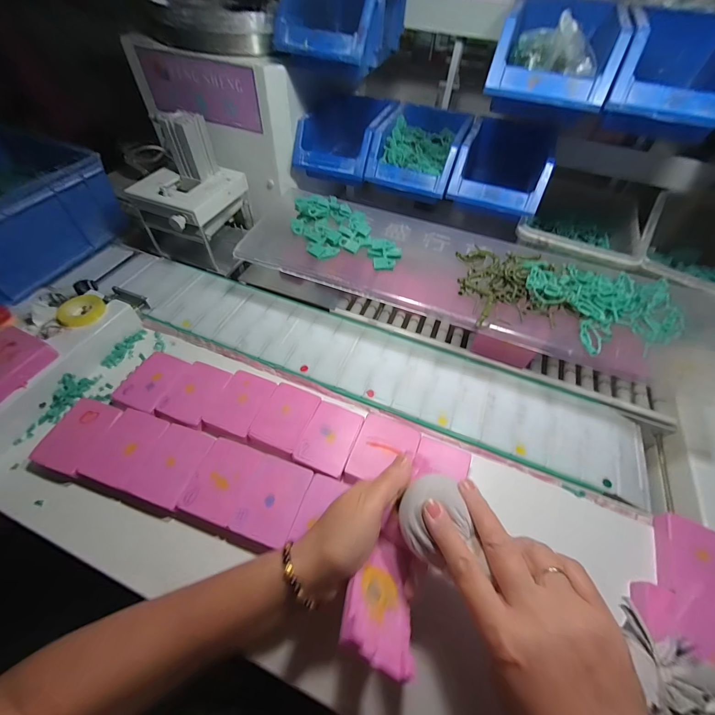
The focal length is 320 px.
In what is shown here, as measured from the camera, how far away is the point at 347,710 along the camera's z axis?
0.26 meters

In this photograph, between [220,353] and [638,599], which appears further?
[220,353]

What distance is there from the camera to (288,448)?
0.35 meters

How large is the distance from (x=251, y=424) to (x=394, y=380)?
7.30 inches

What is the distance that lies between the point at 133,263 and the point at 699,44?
33.44 inches

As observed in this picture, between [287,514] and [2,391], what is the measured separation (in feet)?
1.09

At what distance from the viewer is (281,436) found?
1.196ft

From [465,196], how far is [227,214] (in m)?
0.38

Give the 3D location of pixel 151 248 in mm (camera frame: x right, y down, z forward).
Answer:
(-365, -194, 570)

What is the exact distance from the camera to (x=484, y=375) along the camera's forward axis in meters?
0.44

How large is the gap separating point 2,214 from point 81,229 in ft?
0.35

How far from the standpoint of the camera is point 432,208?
71.6cm

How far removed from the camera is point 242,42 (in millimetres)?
471

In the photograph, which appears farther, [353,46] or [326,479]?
[353,46]

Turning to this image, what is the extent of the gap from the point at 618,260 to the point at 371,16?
1.402ft

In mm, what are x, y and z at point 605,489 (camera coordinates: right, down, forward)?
(278, 148, 360)

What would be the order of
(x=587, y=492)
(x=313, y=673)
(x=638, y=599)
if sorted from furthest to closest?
(x=587, y=492) → (x=638, y=599) → (x=313, y=673)

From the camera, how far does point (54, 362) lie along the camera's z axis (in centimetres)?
37.6

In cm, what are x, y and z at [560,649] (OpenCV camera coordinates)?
(11.2, 16.1, 17.7)

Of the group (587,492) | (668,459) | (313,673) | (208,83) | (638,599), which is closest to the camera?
(313,673)

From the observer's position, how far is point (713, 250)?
0.51m

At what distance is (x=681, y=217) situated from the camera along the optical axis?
20.17 inches
